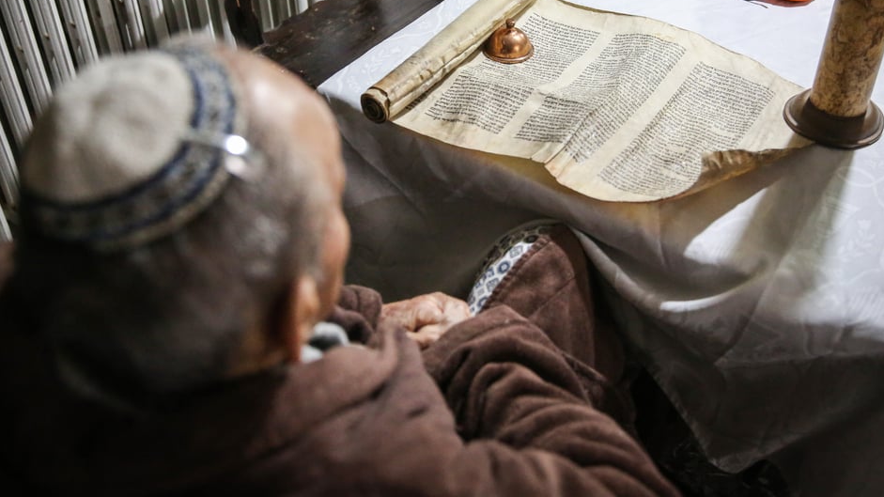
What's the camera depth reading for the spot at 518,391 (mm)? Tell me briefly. 1108 mm, roughly.
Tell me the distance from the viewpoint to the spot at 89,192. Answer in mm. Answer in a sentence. It's roughly 842 mm from the lens.
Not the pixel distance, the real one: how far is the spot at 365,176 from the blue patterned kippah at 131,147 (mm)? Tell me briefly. About 544 mm.
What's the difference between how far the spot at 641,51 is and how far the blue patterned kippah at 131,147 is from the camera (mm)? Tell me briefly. 540 mm more distance.
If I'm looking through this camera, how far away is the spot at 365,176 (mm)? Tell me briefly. About 1371 mm.
